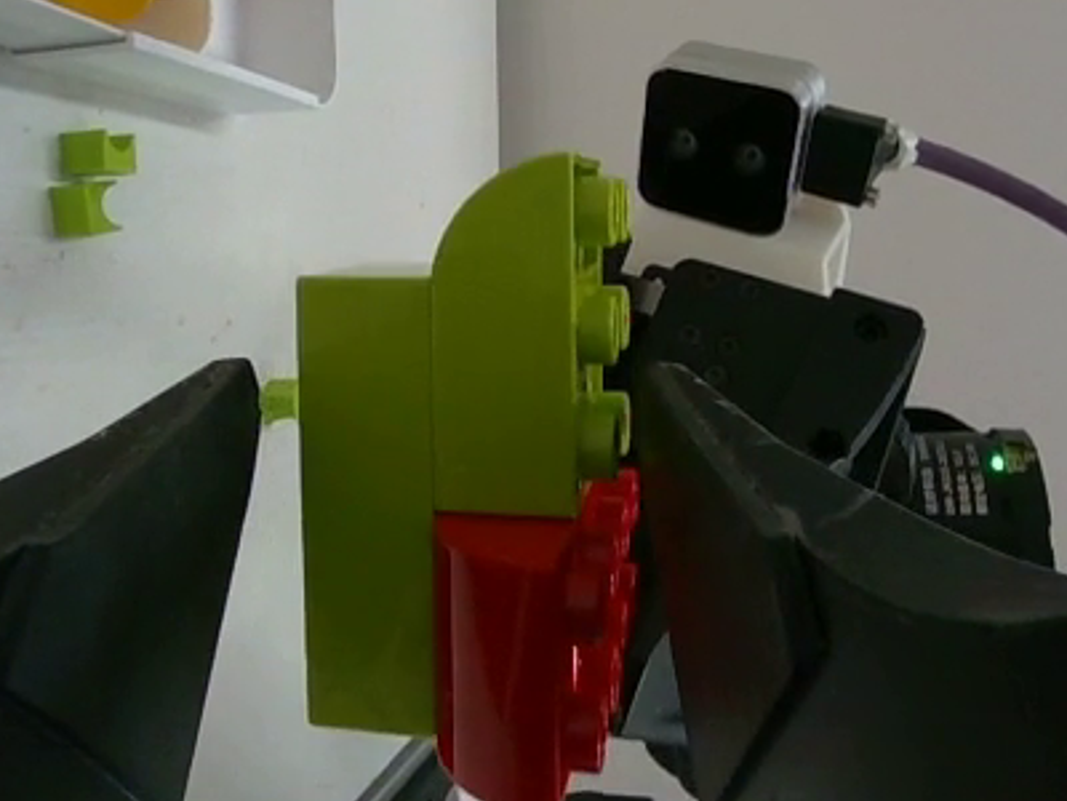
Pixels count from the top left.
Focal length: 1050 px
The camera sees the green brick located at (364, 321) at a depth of 14 centimetres.
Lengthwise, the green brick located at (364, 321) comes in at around 6 centimetres.
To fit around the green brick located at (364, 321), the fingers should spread 2 centimetres.
